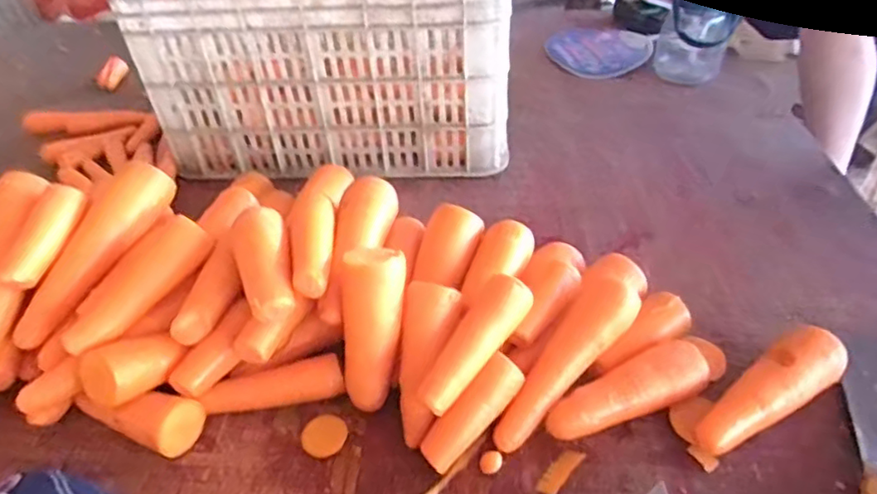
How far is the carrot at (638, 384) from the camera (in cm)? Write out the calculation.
Edges: (545, 428), (704, 357)
True size ≈ 16.0 cm
Size in pixels = √((704 - 545)² + (428 - 357)²) = 174 px
Focal length ≈ 580 px
Distance from the camera = focal length × true size / size in pixels = 580 × 16.0 / 174 = 53.3 cm
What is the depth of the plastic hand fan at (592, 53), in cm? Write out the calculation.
Edges: (544, 49), (652, 54)
True size ≈ 21.9 cm
Size in pixels = √((652 - 544)² + (54 - 49)²) = 108 px
Distance from the camera = focal length × true size / size in pixels = 580 × 21.9 / 108 = 117.6 cm
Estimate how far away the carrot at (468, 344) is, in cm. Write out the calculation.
Edges: (520, 280), (424, 404)
True size ≈ 14.0 cm
Size in pixels = √((520 - 424)² + (404 - 280)²) = 157 px
Distance from the camera = focal length × true size / size in pixels = 580 × 14.0 / 157 = 51.7 cm
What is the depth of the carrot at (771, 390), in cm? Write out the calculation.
Edges: (694, 437), (839, 339)
True size ≈ 15.7 cm
Size in pixels = √((839 - 694)² + (437 - 339)²) = 175 px
Distance from the camera = focal length × true size / size in pixels = 580 × 15.7 / 175 = 52.0 cm
